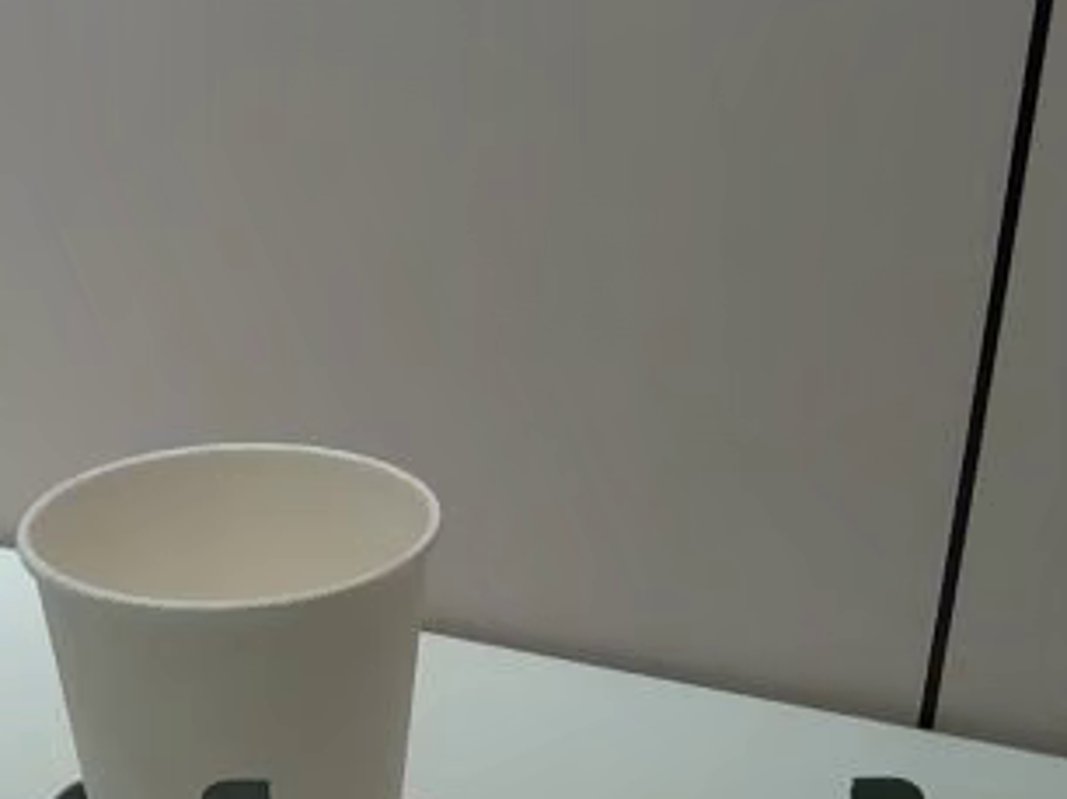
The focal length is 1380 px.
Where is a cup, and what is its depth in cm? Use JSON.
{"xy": [224, 622], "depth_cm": 25.4}
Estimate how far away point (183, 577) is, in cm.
32.9
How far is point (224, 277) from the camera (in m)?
0.465
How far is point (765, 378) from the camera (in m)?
0.411
